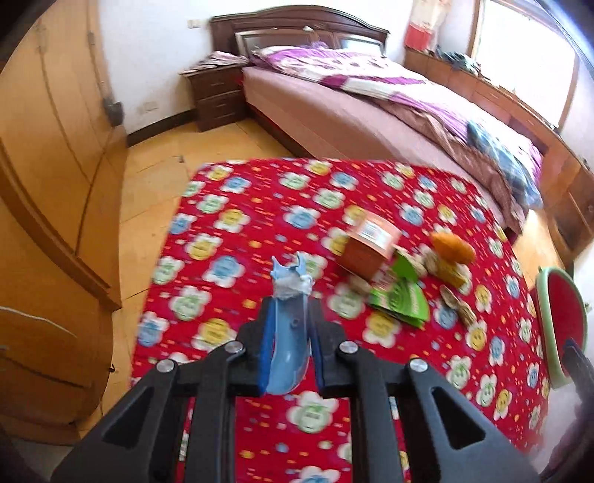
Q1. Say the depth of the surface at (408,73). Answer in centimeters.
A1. 153.5

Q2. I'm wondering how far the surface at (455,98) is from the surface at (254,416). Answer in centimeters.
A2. 212.5

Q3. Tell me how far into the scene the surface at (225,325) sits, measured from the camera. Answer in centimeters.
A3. 20.1

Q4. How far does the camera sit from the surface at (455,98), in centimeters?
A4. 118.5

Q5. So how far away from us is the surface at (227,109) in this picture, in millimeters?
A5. 1528

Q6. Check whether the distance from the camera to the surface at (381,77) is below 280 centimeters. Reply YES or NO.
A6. YES

